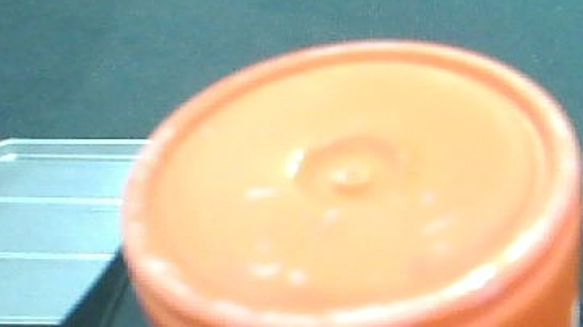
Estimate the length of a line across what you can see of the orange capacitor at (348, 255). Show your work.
Actual span ≈ 4.1 cm
Opposite edges: (127, 255), (580, 255)
Apparent span = 580 − 127 = 453 px
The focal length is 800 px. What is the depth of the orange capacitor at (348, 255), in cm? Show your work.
Distance = focal length × actual span ÷ apparent span = 800 × 4.1 ÷ 453 = 7.2 cm
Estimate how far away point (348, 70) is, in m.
0.09
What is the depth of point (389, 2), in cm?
69.7
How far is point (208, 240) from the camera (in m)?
0.07
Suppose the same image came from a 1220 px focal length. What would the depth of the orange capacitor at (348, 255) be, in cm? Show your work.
Distance = focal length × actual span ÷ apparent span = 1220 × 4.1 ÷ 453 = 11.0 cm
